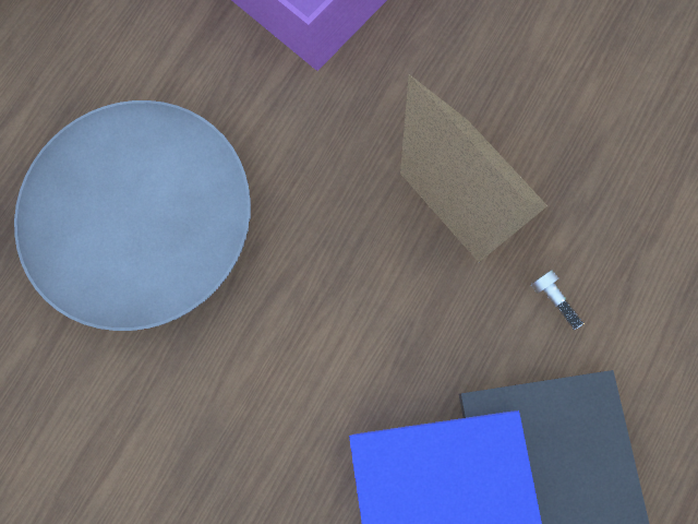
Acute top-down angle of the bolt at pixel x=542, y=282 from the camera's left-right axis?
Approx. 56 deg
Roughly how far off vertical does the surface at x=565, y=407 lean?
Approx. 90 deg
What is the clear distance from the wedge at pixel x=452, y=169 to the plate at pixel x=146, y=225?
Approx. 93 millimetres
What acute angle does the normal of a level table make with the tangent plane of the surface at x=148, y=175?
Approx. 90 deg
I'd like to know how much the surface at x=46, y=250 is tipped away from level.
Approx. 24 deg
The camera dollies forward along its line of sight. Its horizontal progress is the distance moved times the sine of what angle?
Approx. 12 deg
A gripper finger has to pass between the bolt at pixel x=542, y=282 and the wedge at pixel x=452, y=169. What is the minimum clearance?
Approx. 29 millimetres
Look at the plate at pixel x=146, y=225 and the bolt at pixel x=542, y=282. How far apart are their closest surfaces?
Approx. 170 millimetres
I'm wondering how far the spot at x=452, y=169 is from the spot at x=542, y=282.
Approx. 99 millimetres
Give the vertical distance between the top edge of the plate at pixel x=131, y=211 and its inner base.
Approx. 13 millimetres
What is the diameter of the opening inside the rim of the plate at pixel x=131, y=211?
Approx. 141 millimetres
